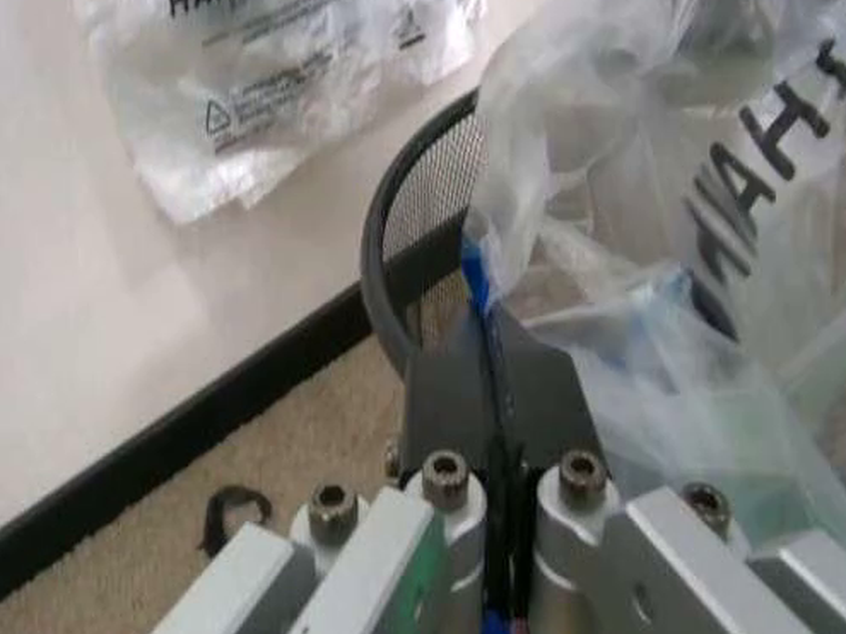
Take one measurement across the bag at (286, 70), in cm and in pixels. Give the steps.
Real size ≈ 29.2 cm
Edges: (101, 70), (452, 70)
Size in the image = 452 - 101 = 351 px
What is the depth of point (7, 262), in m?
0.413
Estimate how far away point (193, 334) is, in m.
0.515
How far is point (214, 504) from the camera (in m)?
0.509
